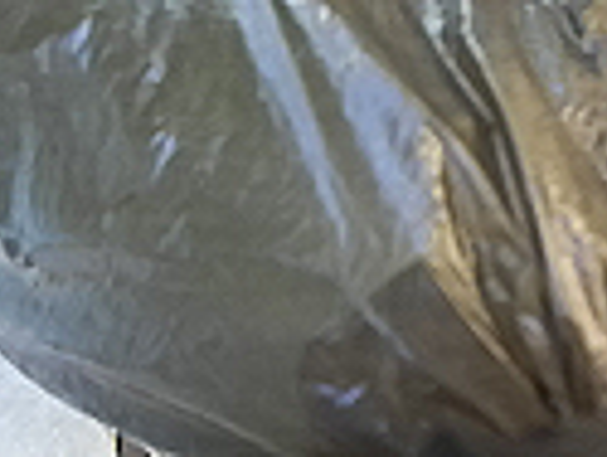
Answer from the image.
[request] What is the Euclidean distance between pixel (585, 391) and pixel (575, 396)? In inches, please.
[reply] 0.1
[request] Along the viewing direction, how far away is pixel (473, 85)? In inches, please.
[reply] 4.8
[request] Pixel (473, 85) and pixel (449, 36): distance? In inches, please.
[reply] 0.6
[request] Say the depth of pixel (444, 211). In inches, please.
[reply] 4.5
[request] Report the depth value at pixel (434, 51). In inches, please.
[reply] 4.9
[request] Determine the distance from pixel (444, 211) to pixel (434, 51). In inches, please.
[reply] 1.8
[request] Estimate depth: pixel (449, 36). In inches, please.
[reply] 4.9
